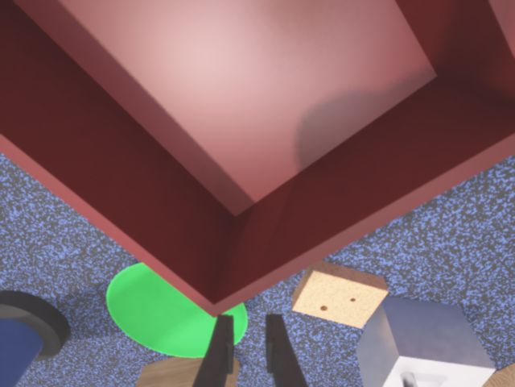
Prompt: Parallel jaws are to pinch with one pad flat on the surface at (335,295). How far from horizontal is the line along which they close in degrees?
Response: Roughly 90 degrees

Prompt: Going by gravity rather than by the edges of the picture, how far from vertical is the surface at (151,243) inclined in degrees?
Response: Roughly 0 degrees

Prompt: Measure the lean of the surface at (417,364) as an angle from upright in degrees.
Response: Roughly 90 degrees

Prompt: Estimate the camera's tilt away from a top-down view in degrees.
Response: Roughly 30 degrees

